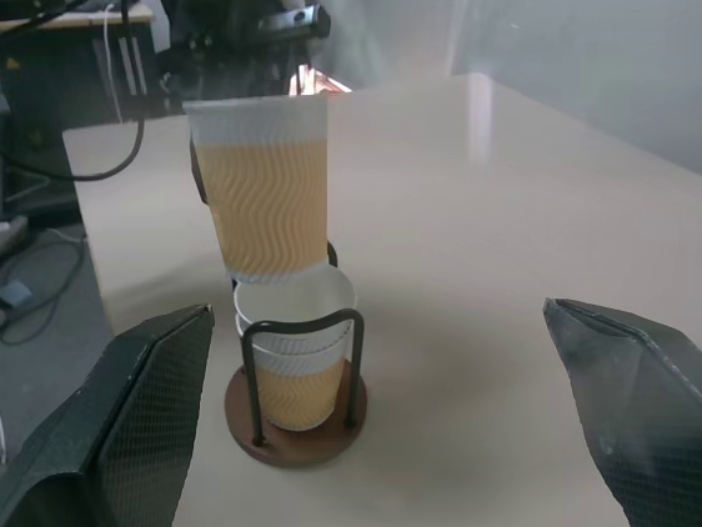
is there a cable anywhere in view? yes, on the left side
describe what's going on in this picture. a paper cup with a tan ridged sleeve is above more paper cups in a round-based holder on a pale table, with dark gripper fingers on both sides.
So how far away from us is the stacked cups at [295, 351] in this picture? Around 27.3 cm.
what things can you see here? paper cups with tan sleeves, a cup holder with a brown round base and dark rails, a pale table, some cables, dark equipment in the back and two gripper fingers.
